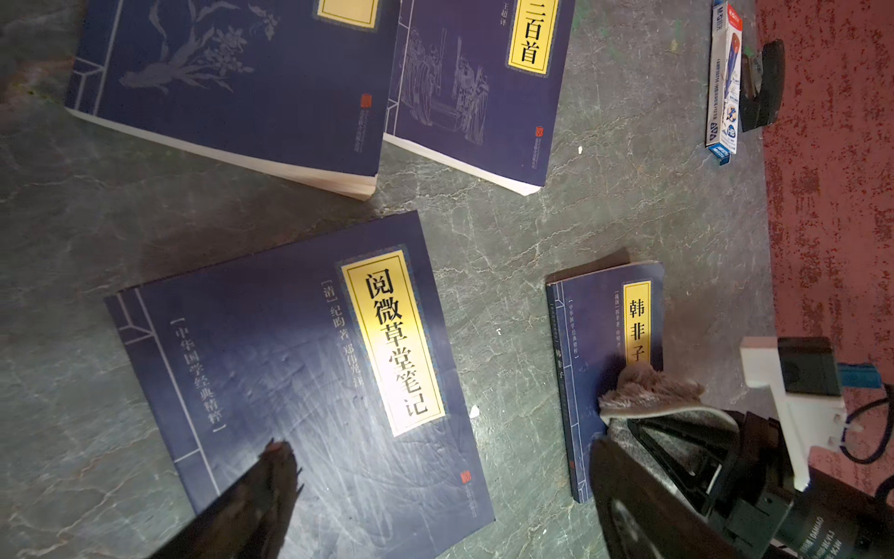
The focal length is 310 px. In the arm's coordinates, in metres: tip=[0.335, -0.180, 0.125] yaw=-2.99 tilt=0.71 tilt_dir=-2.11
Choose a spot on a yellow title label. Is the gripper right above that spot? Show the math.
Yellow title label: pixel (380, 288)
Where the gripper would land: (373, 389)
Error right in the image: about -0.001 m
Error up in the image: about 0.049 m
Image right, in the arm's axes = (cos(yaw), sin(yaw)) = (cos(-2.99), sin(-2.99)) = (-0.989, -0.151)
Image up, in the arm's axes = (-sin(yaw), cos(yaw)) = (0.151, -0.989)
Move = error right * image right + error up * image up = -0.001 * (-0.989, -0.151) + 0.049 * (0.151, -0.989) = (0.008, -0.048) m
Target = tip + move = (0.335, -0.180) + (0.008, -0.048) = (0.343, -0.228) m
Distance to move = sqrt(0.008^2 + (-0.048)^2) = 0.049 m
Lined up (within 0.02 m)? 0.049 >= 0.02, so no
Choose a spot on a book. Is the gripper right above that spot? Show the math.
Book: pixel (293, 344)
Where the gripper would land: (373, 389)
Error right in the image: about -0.038 m
Error up in the image: about 0.024 m
Image right, in the arm's axes = (cos(yaw), sin(yaw)) = (cos(-2.99), sin(-2.99)) = (-0.989, -0.151)
Image up, in the arm's axes = (-sin(yaw), cos(yaw)) = (0.151, -0.989)
Move = error right * image right + error up * image up = -0.038 * (-0.989, -0.151) + 0.024 * (0.151, -0.989) = (0.041, -0.018) m
Target = tip + move = (0.335, -0.180) + (0.041, -0.018) = (0.376, -0.198) m
Distance to move = sqrt(0.041^2 + (-0.018)^2) = 0.045 m
Lined up (within 0.02 m)? 0.045 >= 0.02, so no
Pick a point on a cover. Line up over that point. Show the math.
Cover: pixel (256, 78)
Where the gripper would land: (373, 389)
Error right in the image: about -0.057 m
Error up in the image: about 0.146 m
Image right, in the arm's axes = (cos(yaw), sin(yaw)) = (cos(-2.99), sin(-2.99)) = (-0.989, -0.151)
Image up, in the arm's axes = (-sin(yaw), cos(yaw)) = (0.151, -0.989)
Move = error right * image right + error up * image up = -0.057 * (-0.989, -0.151) + 0.146 * (0.151, -0.989) = (0.078, -0.136) m
Target = tip + move = (0.335, -0.180) + (0.078, -0.136) = (0.413, -0.316) m
Distance to move = sqrt(0.078^2 + (-0.136)^2) = 0.157 m
Lined up to begin with (within 0.02 m)? 0.157 >= 0.02, so no
